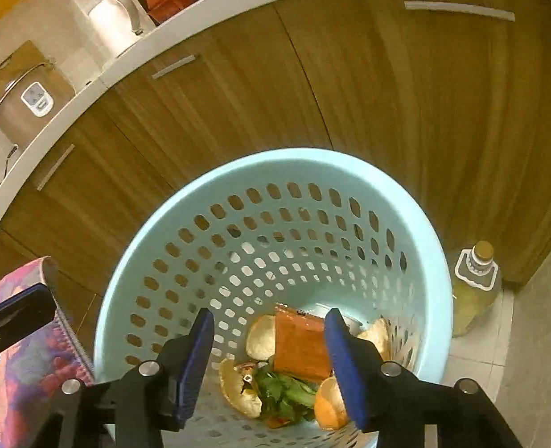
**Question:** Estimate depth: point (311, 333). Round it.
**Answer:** 27 centimetres

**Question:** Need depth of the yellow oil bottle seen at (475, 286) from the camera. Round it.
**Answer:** 40 centimetres

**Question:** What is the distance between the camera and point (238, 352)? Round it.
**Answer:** 33 centimetres

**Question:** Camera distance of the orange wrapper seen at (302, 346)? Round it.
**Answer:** 28 centimetres

